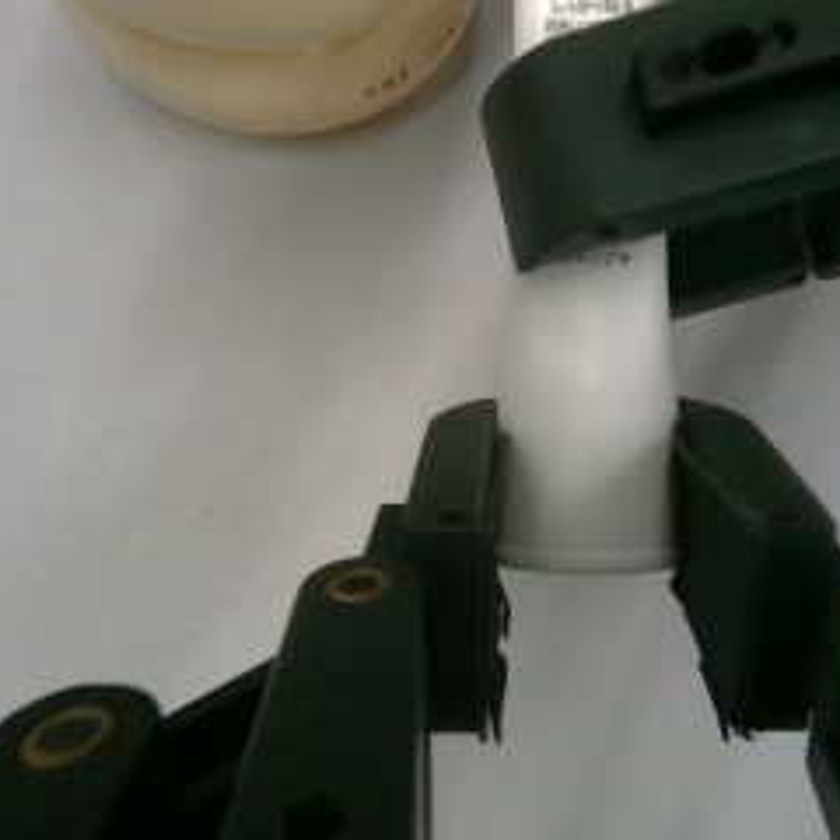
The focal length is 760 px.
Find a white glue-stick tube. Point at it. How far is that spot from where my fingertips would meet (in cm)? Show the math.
Where the fingertips would meet: pixel (572, 470), depth ≈ 11.4 cm
White glue-stick tube: pixel (586, 397), depth ≈ 8.1 cm
Ahead = object depth - fingertip depth = 8.1 - 11.4 = -3.3 cm
Right of the fingertips ≈ -0.1 cm
Down from the fingertips ≈ -1.0 cm
Total distance = √(ahead² + right² + down²) = √((-3.3)² + (-0.1)² + (-1.0)²) = 3.4 cm
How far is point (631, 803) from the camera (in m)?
0.180
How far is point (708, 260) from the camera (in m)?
0.117
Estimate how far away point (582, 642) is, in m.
0.184
